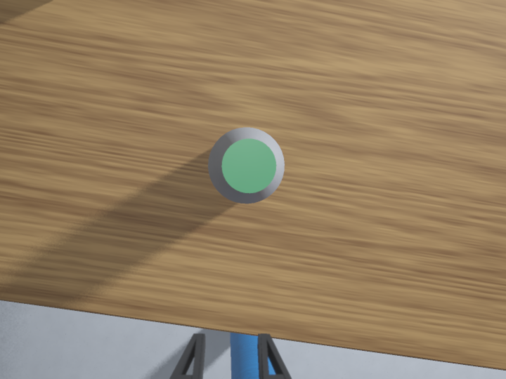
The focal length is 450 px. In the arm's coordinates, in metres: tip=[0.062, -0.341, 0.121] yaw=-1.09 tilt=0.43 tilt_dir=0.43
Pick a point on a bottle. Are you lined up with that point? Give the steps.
Bottle: at (246, 165)
Going straight down, the gripper lands at: (228, 236)
Error right in the image ~ 0.009 m
Error up in the image ~ 0.056 m
Image right, in the arm's axes = (cos(yaw), sin(yaw)) = (cos(-1.09), sin(-1.09)) = (0.462, -0.887)
Image up, in the arm's axes = (-sin(yaw), cos(yaw)) = (0.887, 0.462)
Move = error right * image right + error up * image up = 0.009 * (0.462, -0.887) + 0.056 * (0.887, 0.462) = (0.054, 0.018) m
Target = tip + move = (0.062, -0.341) + (0.054, 0.018) = (0.116, -0.323) m
Length of the move = sqrt(0.054**2 + 0.018**2) = 0.057 m
Lined up (within 0.02 m)? 0.057 >= 0.02, so no
